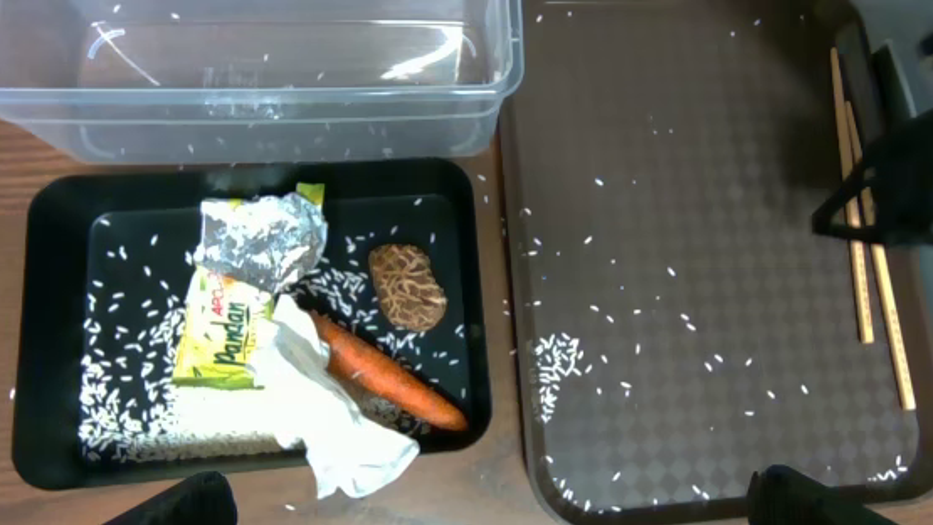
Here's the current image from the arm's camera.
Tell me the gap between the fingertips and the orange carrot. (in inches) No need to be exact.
10 in
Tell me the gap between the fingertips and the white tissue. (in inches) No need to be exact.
8 in
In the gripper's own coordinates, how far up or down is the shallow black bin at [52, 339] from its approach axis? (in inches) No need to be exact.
down: 4 in
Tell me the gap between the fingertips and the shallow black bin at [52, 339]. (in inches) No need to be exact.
14 in
